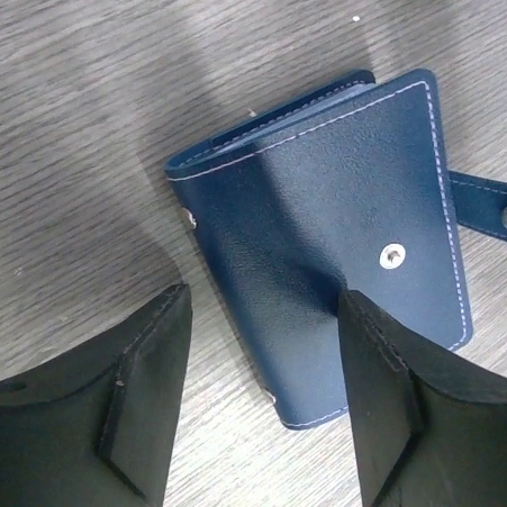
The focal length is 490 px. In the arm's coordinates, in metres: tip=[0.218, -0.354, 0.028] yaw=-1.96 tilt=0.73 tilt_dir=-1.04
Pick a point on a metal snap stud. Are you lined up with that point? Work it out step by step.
Metal snap stud: pixel (395, 253)
Where the gripper would land if lowered straight down: (260, 298)
Error right in the image ≈ 0.042 m
Error up in the image ≈ 0.012 m
Image right, in the arm's axes = (cos(yaw), sin(yaw)) = (cos(-1.96), sin(-1.96)) = (-0.379, -0.925)
Image up, in the arm's axes = (-sin(yaw), cos(yaw)) = (0.925, -0.379)
Move = error right × image right + error up × image up = 0.042 × (-0.379, -0.925) + 0.012 × (0.925, -0.379) = (-0.005, -0.043) m
Goal = tip + move = (0.218, -0.354) + (-0.005, -0.043) = (0.213, -0.397) m
Distance to move = √((-0.005)² + (-0.043)²) = 0.043 m
Lined up (within 0.02 m)? 0.043 ≥ 0.02, so no
